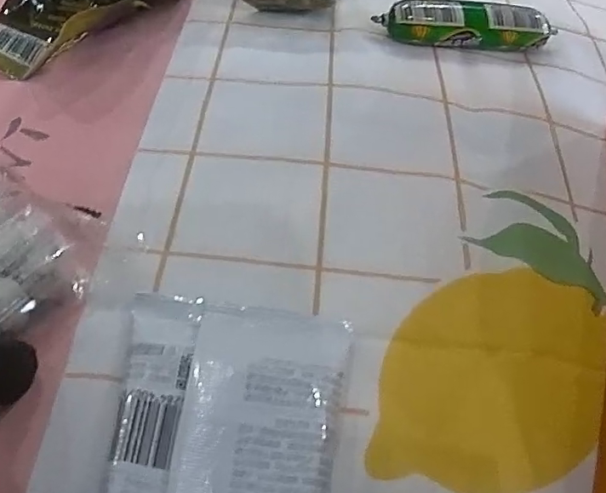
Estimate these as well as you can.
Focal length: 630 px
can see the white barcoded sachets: True.
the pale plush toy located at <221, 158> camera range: Pale plush toy not found.
